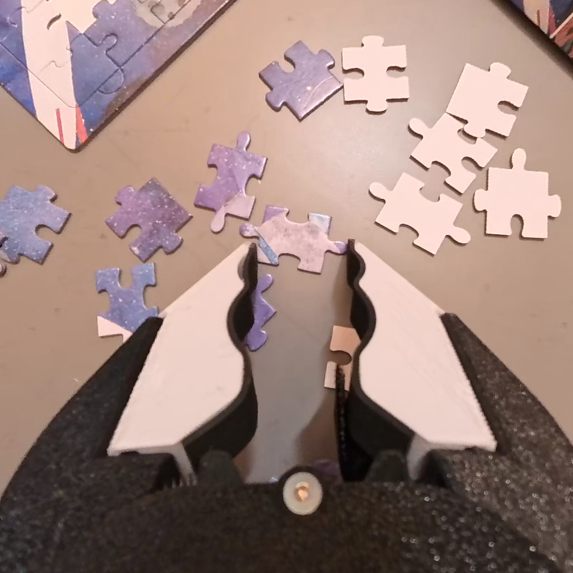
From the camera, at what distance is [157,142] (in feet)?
0.541

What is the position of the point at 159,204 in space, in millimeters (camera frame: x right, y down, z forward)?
(-59, -39, 161)

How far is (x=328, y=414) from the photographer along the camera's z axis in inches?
5.80

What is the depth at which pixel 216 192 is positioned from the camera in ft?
0.520

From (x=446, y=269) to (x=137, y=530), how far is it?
143 mm

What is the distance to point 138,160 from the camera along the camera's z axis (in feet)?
0.541

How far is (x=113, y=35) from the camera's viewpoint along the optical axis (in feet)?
0.562

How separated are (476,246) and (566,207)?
0.046 meters

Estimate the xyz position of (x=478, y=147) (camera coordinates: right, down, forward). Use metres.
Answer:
(0.091, -0.066, 0.150)

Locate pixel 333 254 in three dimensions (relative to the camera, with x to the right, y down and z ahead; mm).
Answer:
(22, -15, 153)

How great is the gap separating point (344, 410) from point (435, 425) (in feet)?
0.286

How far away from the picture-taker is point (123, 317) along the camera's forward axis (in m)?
0.158

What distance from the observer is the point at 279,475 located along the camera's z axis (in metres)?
0.147

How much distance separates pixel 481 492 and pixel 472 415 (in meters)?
0.015

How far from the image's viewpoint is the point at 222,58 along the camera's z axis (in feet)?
0.549

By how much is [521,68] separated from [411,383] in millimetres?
174

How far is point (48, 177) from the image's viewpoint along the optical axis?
16.8cm

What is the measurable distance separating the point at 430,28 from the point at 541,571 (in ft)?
0.674
